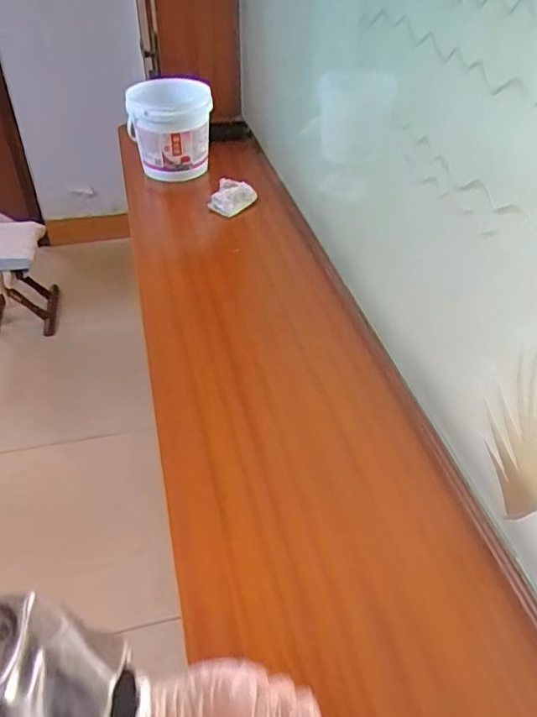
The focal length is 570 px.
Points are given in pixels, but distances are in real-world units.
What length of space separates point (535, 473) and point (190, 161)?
38.25 inches

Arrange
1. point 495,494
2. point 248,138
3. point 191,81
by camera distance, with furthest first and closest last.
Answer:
point 248,138 → point 191,81 → point 495,494

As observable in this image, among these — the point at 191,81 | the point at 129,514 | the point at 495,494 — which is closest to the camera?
the point at 495,494

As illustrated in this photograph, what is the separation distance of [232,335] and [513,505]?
0.407 metres

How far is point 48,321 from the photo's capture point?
2188 millimetres

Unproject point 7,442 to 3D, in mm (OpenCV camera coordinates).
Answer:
(-761, 243, 1663)

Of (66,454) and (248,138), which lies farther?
(66,454)

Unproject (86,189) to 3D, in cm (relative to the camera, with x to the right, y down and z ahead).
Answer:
(-77.1, -71.8, 242.4)

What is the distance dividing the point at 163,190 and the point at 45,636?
1044 mm

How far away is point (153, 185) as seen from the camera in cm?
127.2

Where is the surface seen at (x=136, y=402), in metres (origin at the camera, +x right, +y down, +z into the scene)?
(-0.428, 0.143, 1.848)

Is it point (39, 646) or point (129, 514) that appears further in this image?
point (129, 514)

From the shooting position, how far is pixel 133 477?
164.1 centimetres

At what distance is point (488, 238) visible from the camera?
0.507 metres

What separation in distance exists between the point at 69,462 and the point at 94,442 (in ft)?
0.297

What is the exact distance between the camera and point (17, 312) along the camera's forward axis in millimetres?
2039

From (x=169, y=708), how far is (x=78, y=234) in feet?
7.841

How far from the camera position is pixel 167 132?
1152 mm

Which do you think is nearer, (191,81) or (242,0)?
(191,81)

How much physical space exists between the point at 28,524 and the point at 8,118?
4.277ft

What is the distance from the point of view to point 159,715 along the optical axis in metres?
0.376

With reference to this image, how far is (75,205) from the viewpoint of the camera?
98.14 inches

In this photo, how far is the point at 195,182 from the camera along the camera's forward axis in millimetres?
1265
